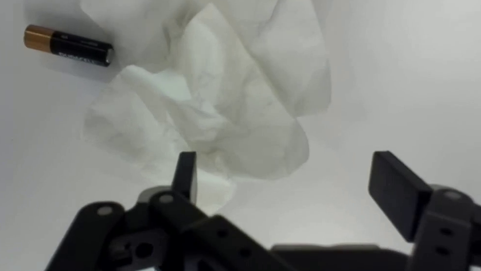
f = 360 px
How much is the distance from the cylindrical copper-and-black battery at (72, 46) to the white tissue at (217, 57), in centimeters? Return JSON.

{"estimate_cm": 8.3}

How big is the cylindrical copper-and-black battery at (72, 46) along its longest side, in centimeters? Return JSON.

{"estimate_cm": 4.9}

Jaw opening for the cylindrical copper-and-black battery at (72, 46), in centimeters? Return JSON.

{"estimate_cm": 1.3}

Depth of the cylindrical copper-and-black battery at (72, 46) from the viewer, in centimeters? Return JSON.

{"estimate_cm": 20.0}

